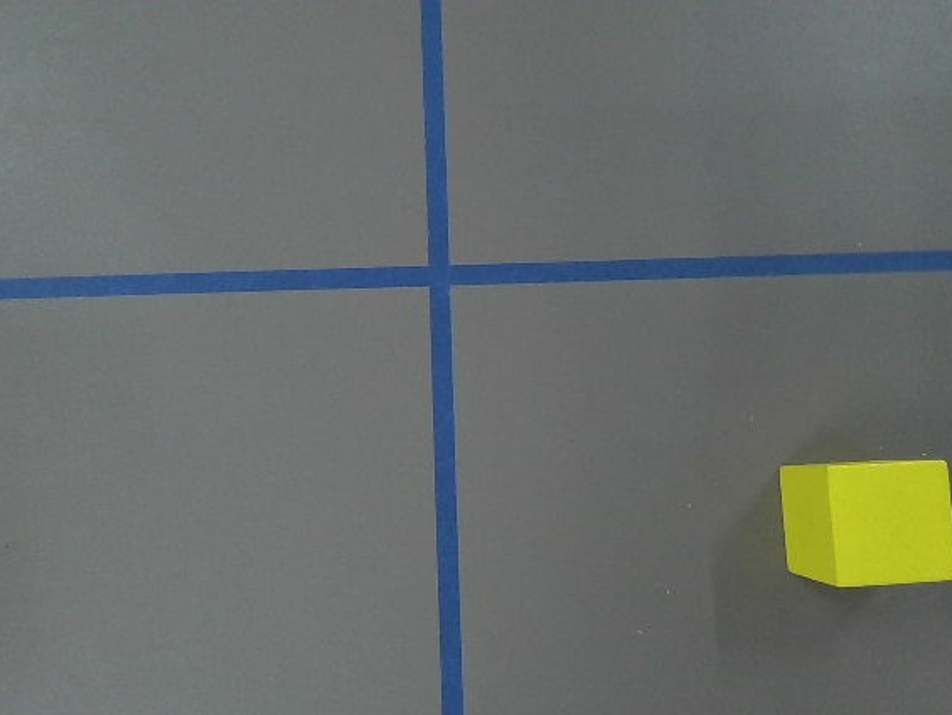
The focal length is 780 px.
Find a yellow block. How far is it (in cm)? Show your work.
Location: (870, 523)
Opposite edges: (866, 461), (871, 585)
Apparent size = √((871 - 866)² + (585 - 461)²) = 124 px
Real size ≈ 5.1 cm
Distance = focal length × real size / apparent size = 780 × 5.1 / 124 = 32.1 cm
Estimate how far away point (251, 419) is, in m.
0.372
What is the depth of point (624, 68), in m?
0.384
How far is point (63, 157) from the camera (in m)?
0.381
